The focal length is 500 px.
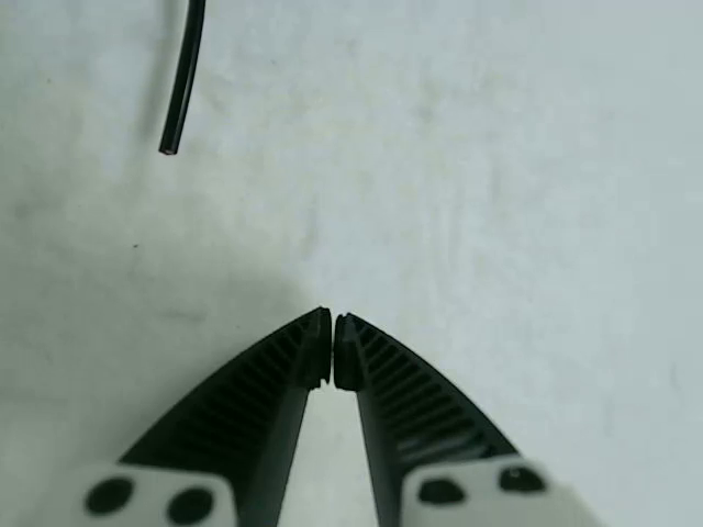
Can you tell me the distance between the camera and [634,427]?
174 mm

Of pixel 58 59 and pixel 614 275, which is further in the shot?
pixel 614 275

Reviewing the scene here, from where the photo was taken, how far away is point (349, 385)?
11.7cm

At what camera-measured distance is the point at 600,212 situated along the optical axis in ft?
0.58

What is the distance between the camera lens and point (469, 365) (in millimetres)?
159

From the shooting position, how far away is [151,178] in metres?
0.14

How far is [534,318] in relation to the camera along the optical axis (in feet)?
0.55

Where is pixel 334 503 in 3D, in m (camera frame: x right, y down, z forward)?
(-0.003, 0.071, 0.144)

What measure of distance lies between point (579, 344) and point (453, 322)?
0.157 feet

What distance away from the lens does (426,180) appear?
15.9 cm

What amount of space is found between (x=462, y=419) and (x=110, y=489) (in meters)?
0.06

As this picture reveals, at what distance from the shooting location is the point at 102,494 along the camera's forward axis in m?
0.07

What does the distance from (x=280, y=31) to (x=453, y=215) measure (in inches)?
3.05

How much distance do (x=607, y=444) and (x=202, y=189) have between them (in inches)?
6.17

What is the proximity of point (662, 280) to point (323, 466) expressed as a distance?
13.7 cm

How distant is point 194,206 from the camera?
141mm

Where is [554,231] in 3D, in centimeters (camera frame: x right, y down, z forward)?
(7.1, -0.9, 17.0)

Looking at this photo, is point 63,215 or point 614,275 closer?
point 63,215

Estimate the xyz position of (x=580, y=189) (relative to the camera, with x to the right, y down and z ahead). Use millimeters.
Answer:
(82, -23, 175)
